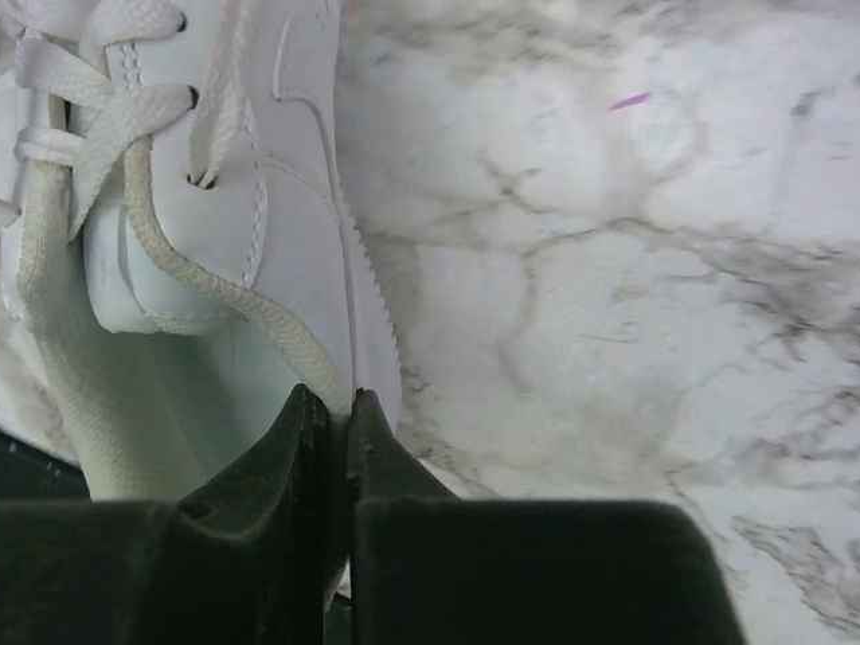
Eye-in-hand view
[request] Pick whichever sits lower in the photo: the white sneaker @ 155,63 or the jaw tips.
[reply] The jaw tips are lower in the photo.
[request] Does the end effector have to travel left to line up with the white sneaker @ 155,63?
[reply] Yes.
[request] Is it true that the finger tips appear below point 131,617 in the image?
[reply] No.
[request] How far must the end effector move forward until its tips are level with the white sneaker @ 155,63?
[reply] The white sneaker @ 155,63 is 41 mm ahead.
